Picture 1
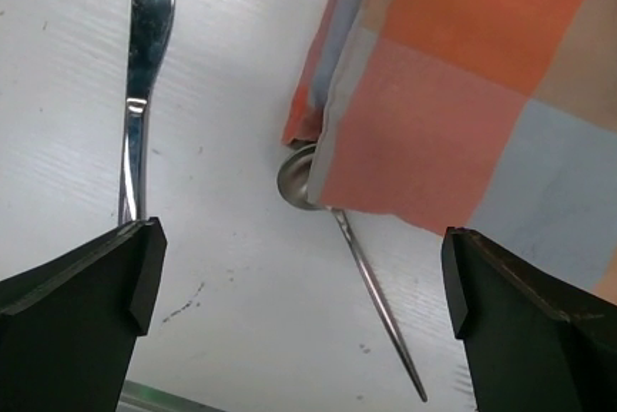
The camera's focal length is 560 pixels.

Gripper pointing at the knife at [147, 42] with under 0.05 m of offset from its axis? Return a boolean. False
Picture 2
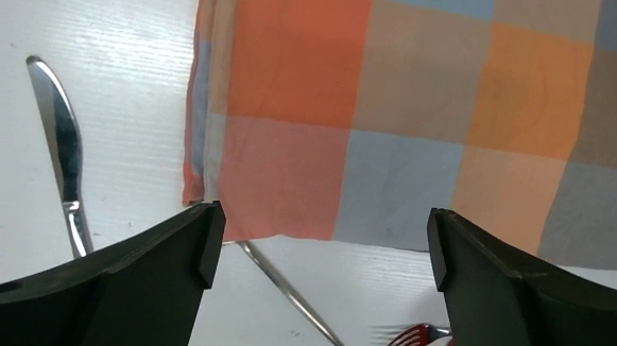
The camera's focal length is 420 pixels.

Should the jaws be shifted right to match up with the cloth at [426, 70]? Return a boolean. True
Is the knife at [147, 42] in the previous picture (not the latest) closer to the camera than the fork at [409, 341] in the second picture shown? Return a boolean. True
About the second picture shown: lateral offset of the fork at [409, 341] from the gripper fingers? Right 0.074 m
